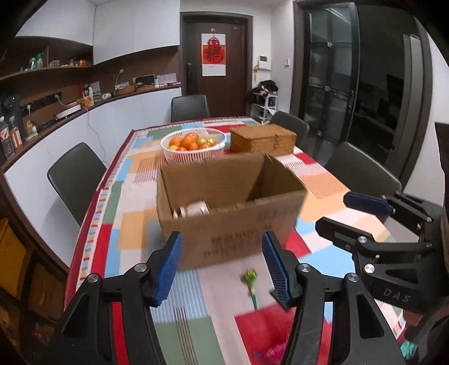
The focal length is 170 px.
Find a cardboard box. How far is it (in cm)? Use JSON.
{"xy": [253, 195], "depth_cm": 41.8}
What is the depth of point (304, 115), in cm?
174.3
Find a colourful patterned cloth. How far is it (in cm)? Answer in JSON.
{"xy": [208, 321], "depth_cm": 22.2}
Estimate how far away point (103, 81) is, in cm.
144.7
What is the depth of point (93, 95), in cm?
149.2
